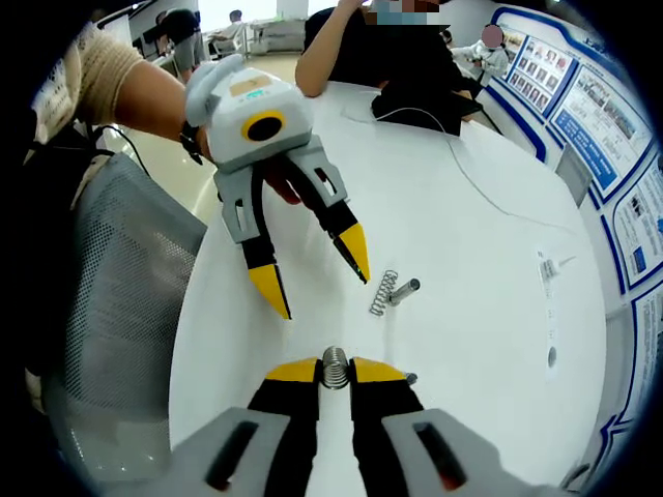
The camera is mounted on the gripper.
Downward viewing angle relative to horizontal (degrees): 63 deg
